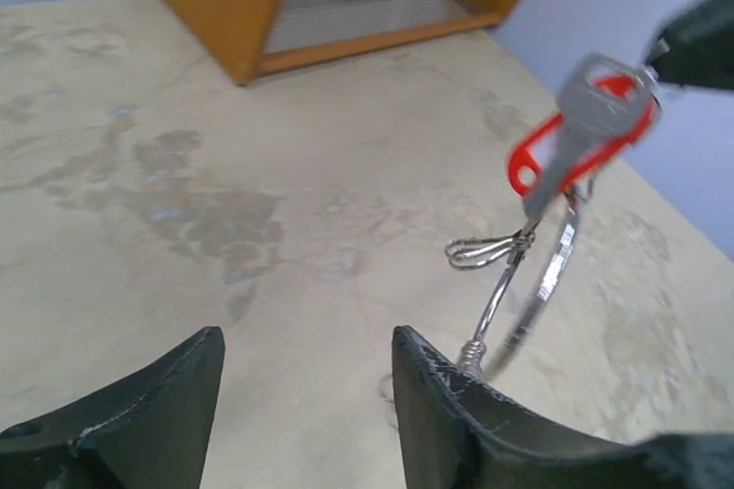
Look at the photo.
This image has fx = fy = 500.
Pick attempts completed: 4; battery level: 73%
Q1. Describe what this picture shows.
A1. A silver key with a red piece and metal rings hangs at the right above a pale, mottled surface, with dark gripper fingers at the bottom and an orange-brown wooden object at the top.

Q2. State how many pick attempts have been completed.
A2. 4 pick attempts

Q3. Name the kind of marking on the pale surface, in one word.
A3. Mottled

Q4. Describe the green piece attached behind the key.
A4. The piece behind the key is red, not green.

Q5. From the wrist camera view, how far is the red-tagged key @ (582, 130) from the fingertips? In inches, please.
A5. 4.2 in

